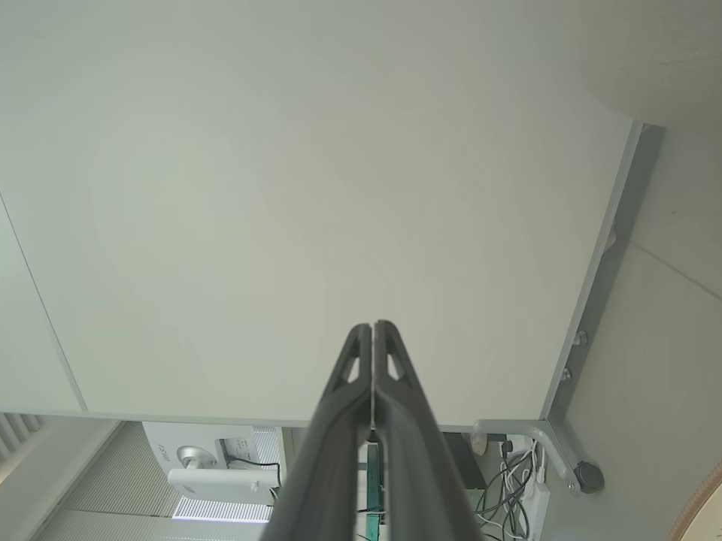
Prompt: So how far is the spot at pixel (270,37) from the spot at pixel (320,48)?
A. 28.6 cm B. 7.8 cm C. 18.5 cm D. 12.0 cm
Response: B

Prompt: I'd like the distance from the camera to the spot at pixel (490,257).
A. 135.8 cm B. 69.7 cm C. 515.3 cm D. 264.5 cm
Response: B

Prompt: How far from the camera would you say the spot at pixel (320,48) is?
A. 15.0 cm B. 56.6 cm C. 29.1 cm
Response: B

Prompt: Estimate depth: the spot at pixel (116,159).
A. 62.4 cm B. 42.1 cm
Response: A

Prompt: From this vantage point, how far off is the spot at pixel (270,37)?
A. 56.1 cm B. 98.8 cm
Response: A

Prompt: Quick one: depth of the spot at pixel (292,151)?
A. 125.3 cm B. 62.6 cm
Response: B

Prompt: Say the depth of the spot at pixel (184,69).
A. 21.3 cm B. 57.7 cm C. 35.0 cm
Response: B

